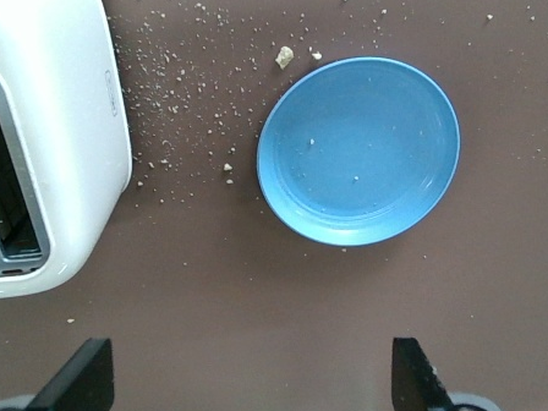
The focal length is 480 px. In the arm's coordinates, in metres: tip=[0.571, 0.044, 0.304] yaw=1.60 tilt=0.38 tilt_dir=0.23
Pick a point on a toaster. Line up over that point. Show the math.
Toaster: at (1, 50)
Spot straight below the gripper: (244, 88)
Error right in the picture: about -0.128 m
Error up in the picture: about 0.076 m
Picture right, in the arm's axes = (cos(yaw), sin(yaw)) = (cos(1.60), sin(1.60)) = (-0.029, 1.000)
Picture up, in the arm's axes = (-sin(yaw), cos(yaw)) = (-1.000, -0.029)
Move = error right * picture right + error up * picture up = -0.128 * (-0.029, 1.000) + 0.076 * (-1.000, -0.029) = (-0.072, -0.130) m
New position = tip + move = (0.571, 0.044) + (-0.072, -0.130) = (0.499, -0.086) m
Distance to move = sqrt((-0.072)^2 + (-0.130)^2) = 0.149 m
Lined up to begin with (within 0.02 m)? 0.149 >= 0.02, so no
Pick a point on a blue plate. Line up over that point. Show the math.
Blue plate: at (360, 142)
Spot straight below the gripper: (244, 88)
Error right in the picture: about 0.110 m
Error up in the picture: about -0.059 m
Picture right, in the arm's axes = (cos(yaw), sin(yaw)) = (cos(1.60), sin(1.60)) = (-0.029, 1.000)
Picture up, in the arm's axes = (-sin(yaw), cos(yaw)) = (-1.000, -0.029)
Move = error right * picture right + error up * picture up = 0.110 * (-0.029, 1.000) + (-0.059) * (-1.000, -0.029) = (0.056, 0.112) m
New position = tip + move = (0.571, 0.044) + (0.056, 0.112) = (0.627, 0.156) m
Distance to move = sqrt(0.056^2 + 0.112^2) = 0.125 m
Lined up to begin with (within 0.02 m)? 0.125 >= 0.02, so no
